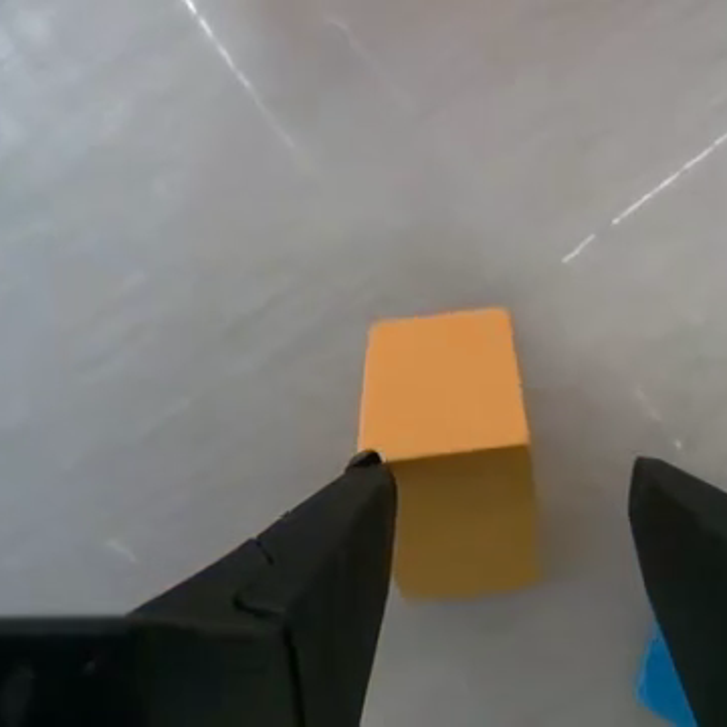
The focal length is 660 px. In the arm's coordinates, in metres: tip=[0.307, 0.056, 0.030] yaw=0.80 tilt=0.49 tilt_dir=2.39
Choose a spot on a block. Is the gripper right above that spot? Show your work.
Block: pixel (443, 412)
Spot straight below the gripper: (516, 483)
Gap right in the picture ≈ -0.012 m
Gap up in the picture ≈ 0.012 m
Picture right, in the arm's axes = (cos(yaw), sin(yaw)) = (cos(0.80), sin(0.80)) = (0.697, 0.717)
Picture up, in the arm's axes = (-sin(yaw), cos(yaw)) = (-0.717, 0.697)
Move = gap right · picture right + gap up · picture up = -0.012 · (0.697, 0.717) + 0.012 · (-0.717, 0.697) = (-0.017, 0.000) m
New position = tip + move = (0.307, 0.056) + (-0.017, 0.000) = (0.290, 0.056) m
Distance to move = √((-0.017)² + 0.000²) = 0.017 m
Lined up (within 0.02 m)? 0.017 < 0.02, so yes
